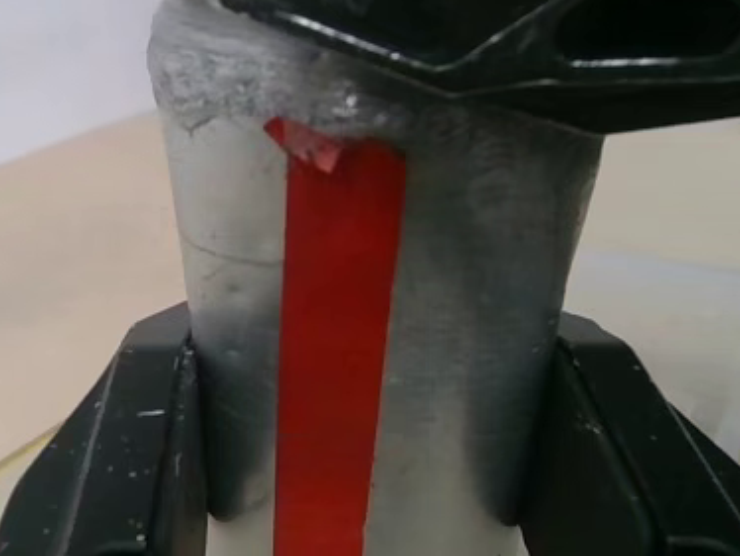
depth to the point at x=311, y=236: 2.5 inches.
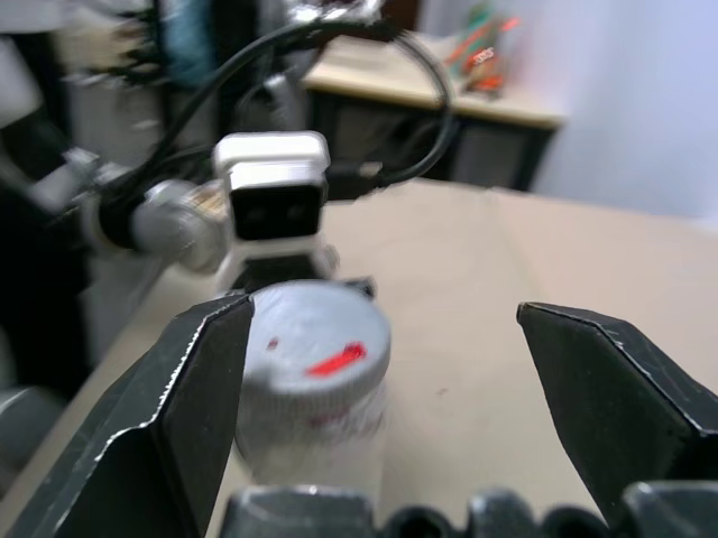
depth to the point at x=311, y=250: 8.7 inches.
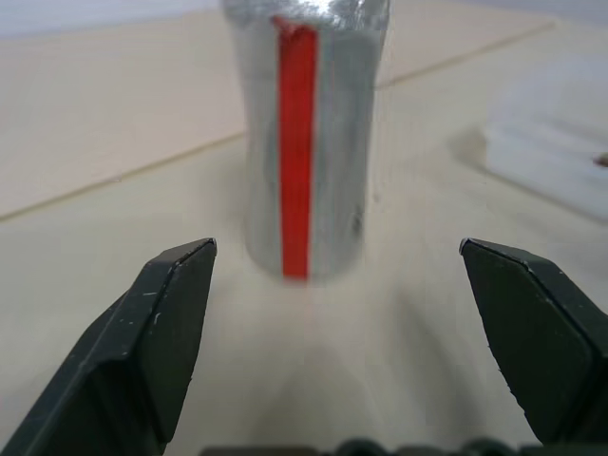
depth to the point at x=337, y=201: 5.2 inches.
